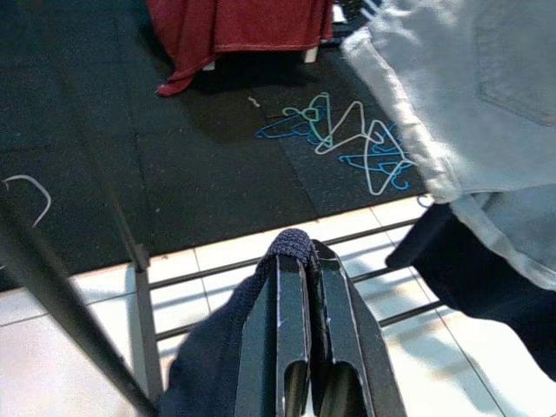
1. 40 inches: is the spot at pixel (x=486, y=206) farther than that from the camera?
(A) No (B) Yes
A
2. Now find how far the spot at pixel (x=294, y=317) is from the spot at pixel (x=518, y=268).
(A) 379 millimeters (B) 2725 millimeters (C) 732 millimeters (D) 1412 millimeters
A
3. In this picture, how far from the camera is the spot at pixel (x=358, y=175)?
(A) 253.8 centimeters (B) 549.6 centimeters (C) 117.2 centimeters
C
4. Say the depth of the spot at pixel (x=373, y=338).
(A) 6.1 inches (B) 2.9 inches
B
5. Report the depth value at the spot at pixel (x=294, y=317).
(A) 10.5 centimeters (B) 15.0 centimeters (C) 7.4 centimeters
C
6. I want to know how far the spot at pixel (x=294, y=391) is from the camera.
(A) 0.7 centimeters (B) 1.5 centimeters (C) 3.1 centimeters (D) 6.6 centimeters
D
